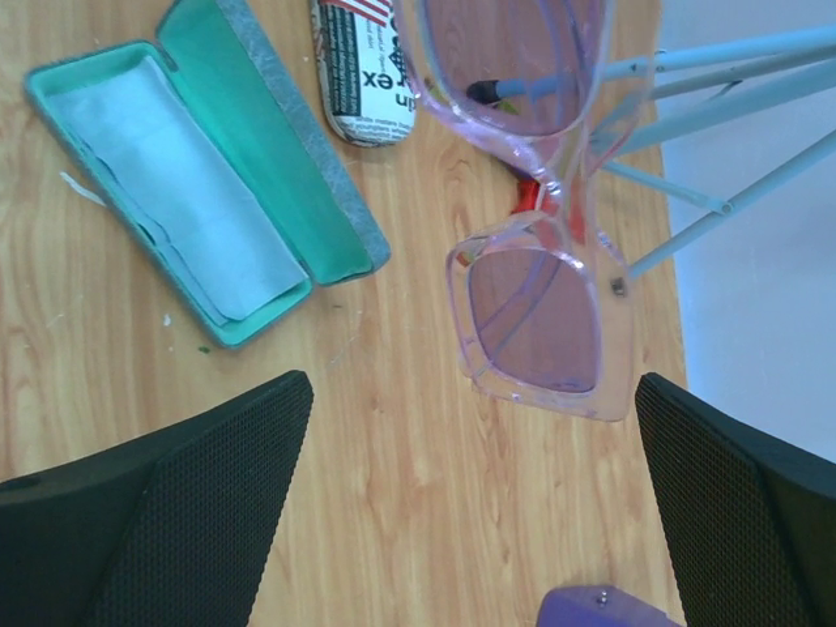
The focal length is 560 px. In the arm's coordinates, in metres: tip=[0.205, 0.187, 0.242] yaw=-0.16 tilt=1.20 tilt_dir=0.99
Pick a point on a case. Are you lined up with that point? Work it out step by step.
Case: pixel (210, 51)
Going straight down, the gripper lands at: (470, 383)
Offset right in the image ≈ -0.019 m
Offset up in the image ≈ 0.165 m
Image right, in the arm's axes = (cos(yaw), sin(yaw)) = (cos(-0.16), sin(-0.16)) = (0.987, -0.159)
Image up, in the arm's axes = (-sin(yaw), cos(yaw)) = (0.159, 0.987)
Move = offset right × image right + offset up × image up = -0.019 × (0.987, -0.159) + 0.165 × (0.159, 0.987) = (0.007, 0.166) m
Goal = tip + move = (0.205, 0.187) + (0.007, 0.166) = (0.212, 0.353) m
Distance to move = √(0.007² + 0.166²) = 0.166 m
Lined up (within 0.02 m)? 0.166 ≥ 0.02, so no
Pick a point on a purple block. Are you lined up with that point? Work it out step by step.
Purple block: pixel (596, 604)
Going straight down, the gripper lands at: (470, 383)
Offset right in the image ≈ 0.330 m
Offset up in the image ≈ -0.183 m
Image right, in the arm's axes = (cos(yaw), sin(yaw)) = (cos(-0.16), sin(-0.16)) = (0.987, -0.159)
Image up, in the arm's axes = (-sin(yaw), cos(yaw)) = (0.159, 0.987)
Move = offset right × image right + offset up × image up = 0.330 × (0.987, -0.159) + (-0.183) × (0.159, 0.987) = (0.297, -0.233) m
Goal = tip + move = (0.205, 0.187) + (0.297, -0.233) = (0.502, -0.046) m
Distance to move = √(0.297² + (-0.233)²) = 0.377 m
Lined up (within 0.02 m)? 0.377 ≥ 0.02, so no
